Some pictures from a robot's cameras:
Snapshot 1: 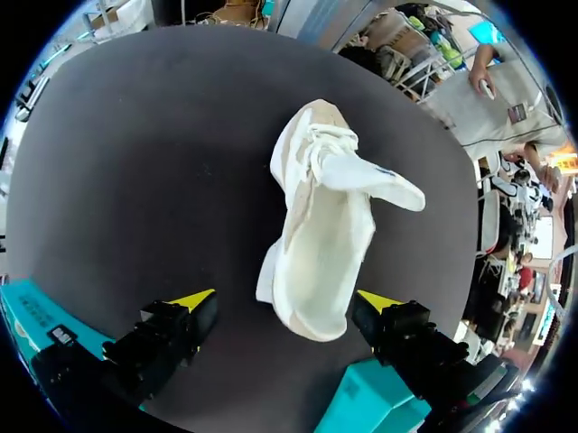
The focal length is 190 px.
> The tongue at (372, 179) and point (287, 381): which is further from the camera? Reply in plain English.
Measured from the camera, the farther of the tongue at (372, 179) and point (287, 381) is point (287, 381).
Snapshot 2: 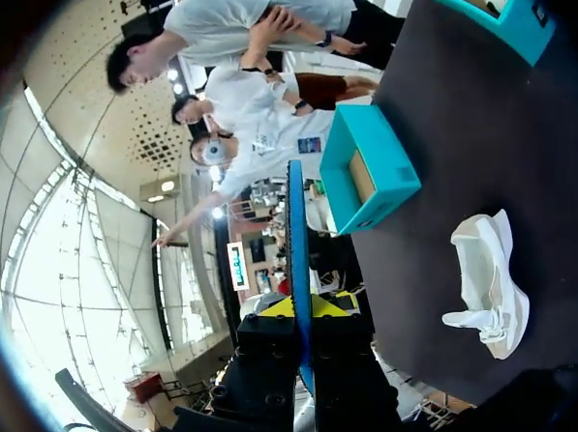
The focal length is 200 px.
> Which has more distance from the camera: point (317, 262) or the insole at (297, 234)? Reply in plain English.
Comparing point (317, 262) and the insole at (297, 234), the more distant object is point (317, 262).
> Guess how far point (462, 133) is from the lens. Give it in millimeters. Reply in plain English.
Relative to the camera, point (462, 133) sits at a depth of 263 millimeters.
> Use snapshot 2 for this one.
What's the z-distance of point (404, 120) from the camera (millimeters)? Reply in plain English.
The estimated depth of point (404, 120) from the camera is 429 millimeters.
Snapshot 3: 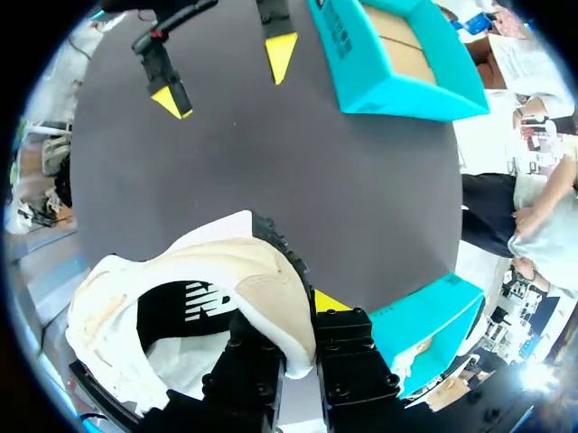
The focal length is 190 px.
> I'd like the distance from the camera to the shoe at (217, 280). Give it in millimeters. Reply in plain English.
The shoe at (217, 280) sits 68 millimeters from the camera.
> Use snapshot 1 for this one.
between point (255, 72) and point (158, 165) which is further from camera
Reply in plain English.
Of point (255, 72) and point (158, 165), the more distant from the viewpoint is point (255, 72).
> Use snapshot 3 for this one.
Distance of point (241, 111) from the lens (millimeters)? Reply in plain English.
In camera coordinates, point (241, 111) has a depth of 250 millimeters.
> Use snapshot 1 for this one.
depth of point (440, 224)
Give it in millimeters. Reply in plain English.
Measured from the camera, point (440, 224) is 359 millimeters away.
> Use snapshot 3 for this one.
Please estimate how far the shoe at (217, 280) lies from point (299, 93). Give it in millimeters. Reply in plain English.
The distance separating the shoe at (217, 280) and point (299, 93) is roughly 302 millimeters.
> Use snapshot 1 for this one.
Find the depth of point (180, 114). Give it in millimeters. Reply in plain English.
The camera is separated from point (180, 114) by 214 millimeters.
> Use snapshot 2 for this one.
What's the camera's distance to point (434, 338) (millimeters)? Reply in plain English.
Point (434, 338) is at a depth of 401 millimeters.
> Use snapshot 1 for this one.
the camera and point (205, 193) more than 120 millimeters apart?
yes
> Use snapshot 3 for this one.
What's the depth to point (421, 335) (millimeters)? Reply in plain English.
The distance from the camera to point (421, 335) is 258 millimeters.
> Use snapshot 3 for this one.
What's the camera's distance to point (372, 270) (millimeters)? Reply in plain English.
Looking through the camera, point (372, 270) is about 351 millimeters away.
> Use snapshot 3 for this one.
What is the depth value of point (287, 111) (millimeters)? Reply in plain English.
Point (287, 111) appears at a camera distance of 263 millimeters.
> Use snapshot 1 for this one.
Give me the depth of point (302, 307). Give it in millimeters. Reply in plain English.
From the lens, point (302, 307) is about 158 millimeters away.
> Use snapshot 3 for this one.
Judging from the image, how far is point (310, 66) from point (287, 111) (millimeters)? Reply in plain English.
The vector from point (310, 66) to point (287, 111) has a length of 102 millimeters.
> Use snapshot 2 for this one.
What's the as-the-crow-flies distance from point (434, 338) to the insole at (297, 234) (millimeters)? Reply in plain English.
A straight line from point (434, 338) to the insole at (297, 234) would be 619 millimeters long.
